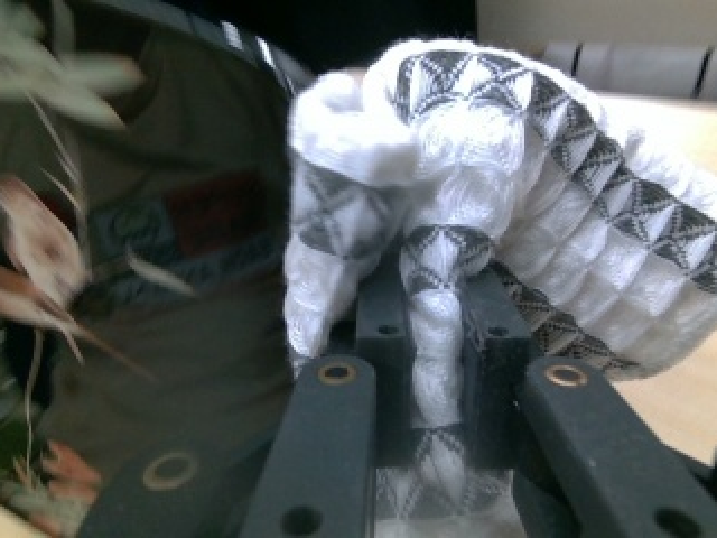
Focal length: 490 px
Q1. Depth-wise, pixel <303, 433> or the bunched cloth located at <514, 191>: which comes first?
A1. pixel <303, 433>

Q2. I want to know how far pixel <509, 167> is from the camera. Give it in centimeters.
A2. 8.5

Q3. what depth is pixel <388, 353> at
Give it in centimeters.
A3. 7.7

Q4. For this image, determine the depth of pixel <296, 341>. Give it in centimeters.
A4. 9.3

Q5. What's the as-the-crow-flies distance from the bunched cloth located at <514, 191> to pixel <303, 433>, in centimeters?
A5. 5.8

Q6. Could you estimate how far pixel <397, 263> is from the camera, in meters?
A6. 0.092

